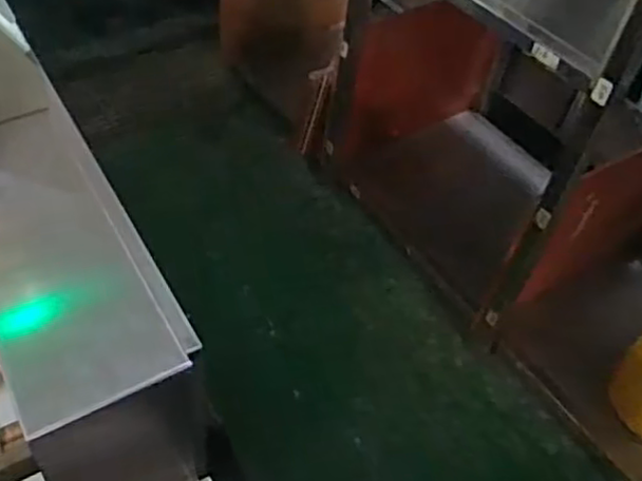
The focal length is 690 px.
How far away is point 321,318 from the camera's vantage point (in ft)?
6.20

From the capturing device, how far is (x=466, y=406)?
6.012 feet

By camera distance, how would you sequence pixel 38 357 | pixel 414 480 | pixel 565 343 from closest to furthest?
pixel 38 357
pixel 414 480
pixel 565 343

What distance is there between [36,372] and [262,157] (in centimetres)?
163.6

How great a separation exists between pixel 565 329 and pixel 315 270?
2.133 feet

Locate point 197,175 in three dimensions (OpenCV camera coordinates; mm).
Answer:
(-379, -200, 2054)

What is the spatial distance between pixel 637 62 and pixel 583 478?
1.00 m

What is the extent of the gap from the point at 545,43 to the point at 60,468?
1149 mm

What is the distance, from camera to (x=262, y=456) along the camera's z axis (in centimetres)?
145.9

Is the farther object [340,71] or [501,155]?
[501,155]

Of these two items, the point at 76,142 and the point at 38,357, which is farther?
the point at 76,142

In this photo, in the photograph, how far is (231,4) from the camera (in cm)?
231.7

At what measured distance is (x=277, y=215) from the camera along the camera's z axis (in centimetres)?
205.3

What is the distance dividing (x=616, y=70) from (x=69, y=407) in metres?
1.03

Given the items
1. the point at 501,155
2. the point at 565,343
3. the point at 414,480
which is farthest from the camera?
the point at 501,155

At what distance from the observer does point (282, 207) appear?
6.791ft

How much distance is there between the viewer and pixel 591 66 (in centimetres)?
126.1

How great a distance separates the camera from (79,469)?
0.59 meters

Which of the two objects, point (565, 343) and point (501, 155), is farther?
point (501, 155)

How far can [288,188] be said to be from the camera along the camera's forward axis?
209.3 centimetres

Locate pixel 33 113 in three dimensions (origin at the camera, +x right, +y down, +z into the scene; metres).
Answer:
(-0.318, -0.141, 0.721)

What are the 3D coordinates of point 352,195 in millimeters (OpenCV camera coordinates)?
(82, -140, 2110)

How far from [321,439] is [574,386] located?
2.073 feet
